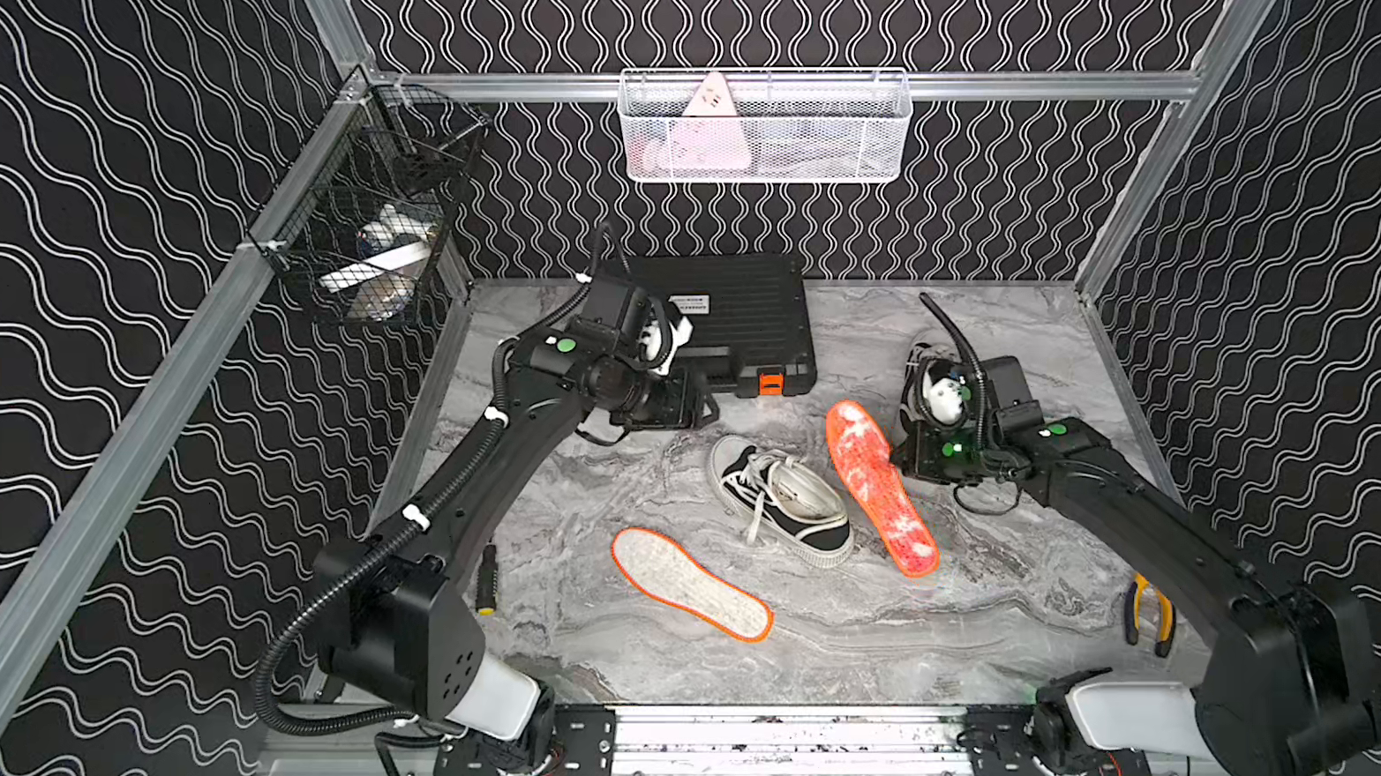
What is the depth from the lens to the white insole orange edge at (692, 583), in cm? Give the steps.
Edges: (613, 538), (772, 628)
True size: about 24.5 cm
Apparent size = sqrt((772 - 613)^2 + (628 - 538)^2) = 183 px
Focal length: about 660 px
Depth = focal length * true size / apparent size = 660 * 24.5 / 183 = 88.4 cm
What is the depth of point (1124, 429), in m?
1.035
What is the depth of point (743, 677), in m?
0.811
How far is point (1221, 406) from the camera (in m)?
0.916
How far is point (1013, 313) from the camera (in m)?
1.190
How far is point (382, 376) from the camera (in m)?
1.015
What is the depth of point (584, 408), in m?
0.577
